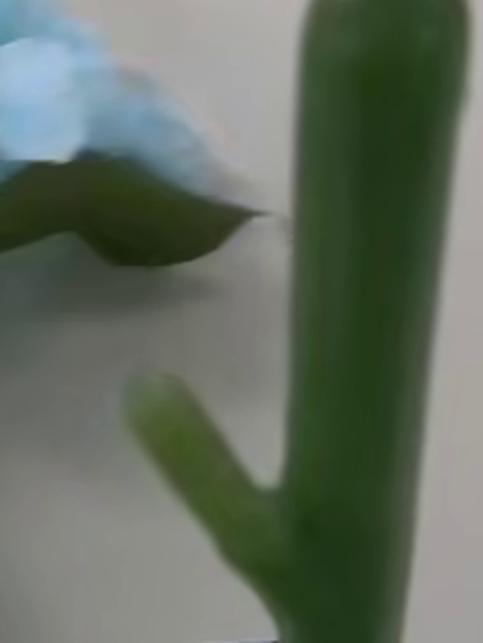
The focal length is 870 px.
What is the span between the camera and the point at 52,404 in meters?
0.318

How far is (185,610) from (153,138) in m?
0.149

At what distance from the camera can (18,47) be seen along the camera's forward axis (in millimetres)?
255

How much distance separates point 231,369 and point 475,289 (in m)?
0.085

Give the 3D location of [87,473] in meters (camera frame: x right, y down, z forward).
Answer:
(-0.052, 0.051, 0.306)

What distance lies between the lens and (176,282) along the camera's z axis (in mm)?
315

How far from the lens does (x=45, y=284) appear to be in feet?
1.090

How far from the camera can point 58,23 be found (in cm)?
29.9

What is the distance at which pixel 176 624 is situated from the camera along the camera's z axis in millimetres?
283

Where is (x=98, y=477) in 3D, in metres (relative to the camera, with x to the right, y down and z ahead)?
(-0.048, 0.052, 0.304)

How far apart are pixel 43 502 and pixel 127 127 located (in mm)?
133

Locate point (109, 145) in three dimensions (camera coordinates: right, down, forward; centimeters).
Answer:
(-4.0, -5.4, 26.3)

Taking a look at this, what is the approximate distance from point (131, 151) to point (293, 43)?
0.313 feet

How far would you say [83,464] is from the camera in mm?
308

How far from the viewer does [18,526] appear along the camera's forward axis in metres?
0.309

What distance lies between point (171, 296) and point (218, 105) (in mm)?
77

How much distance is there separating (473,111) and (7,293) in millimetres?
185

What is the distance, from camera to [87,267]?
1.077 ft
